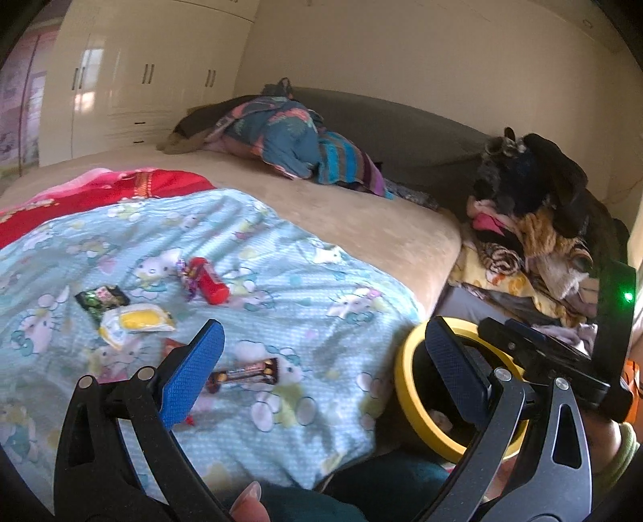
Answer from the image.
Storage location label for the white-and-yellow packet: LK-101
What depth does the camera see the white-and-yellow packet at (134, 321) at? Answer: 21.8 centimetres
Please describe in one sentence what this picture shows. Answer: The picture shows a bedroom with small wrapped items scattered on a light-blue patterned blanket, a heap of clothes to the right, and black gripper arms in the foreground.
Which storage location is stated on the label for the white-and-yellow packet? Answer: Location LK-101
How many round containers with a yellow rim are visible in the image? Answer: There is one round container with a yellow rim.
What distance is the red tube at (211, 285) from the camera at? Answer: 33.1 centimetres
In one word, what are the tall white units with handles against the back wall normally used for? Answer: Storage
